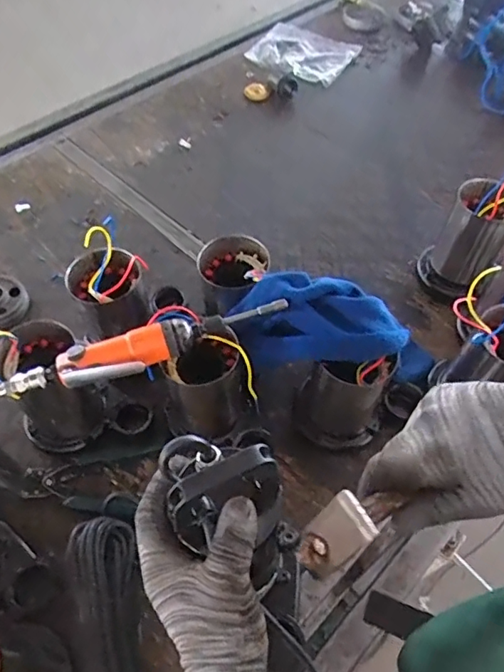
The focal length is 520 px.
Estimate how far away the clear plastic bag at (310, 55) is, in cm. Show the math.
Edges: (244, 55), (362, 46)
Actual size ≈ 29.6 cm
Size in pixels = √((362 - 244)² + (55 - 46)²) = 118 px
Distance = focal length × actual size / size in pixels = 520 × 29.6 / 118 = 130.4 cm
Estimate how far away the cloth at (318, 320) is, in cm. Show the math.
Edges: (236, 333), (429, 354)
Actual size ≈ 22.8 cm
Size in pixels = √((429 - 236)² + (354 - 333)²) = 194 px
Distance = focal length × actual size / size in pixels = 520 × 22.8 / 194 = 61.1 cm
